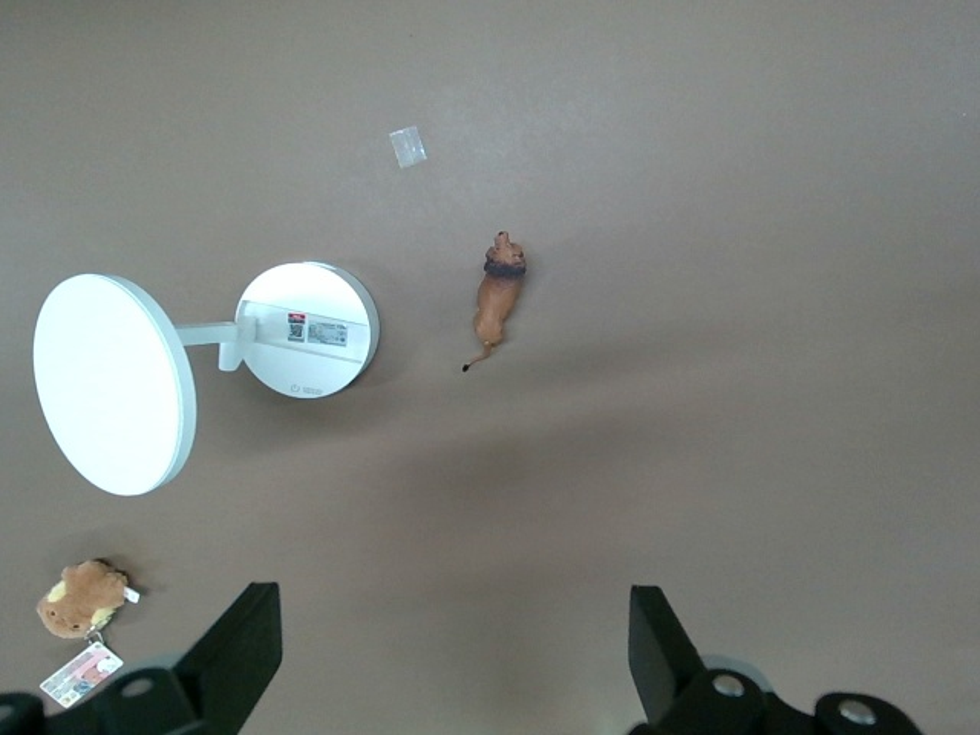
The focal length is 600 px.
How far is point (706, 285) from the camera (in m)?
0.524
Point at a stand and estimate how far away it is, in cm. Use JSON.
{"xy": [311, 352], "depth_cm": 51.0}
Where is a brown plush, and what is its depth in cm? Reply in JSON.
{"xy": [78, 597], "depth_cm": 56.2}
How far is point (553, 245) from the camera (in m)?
0.518
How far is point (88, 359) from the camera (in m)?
0.306
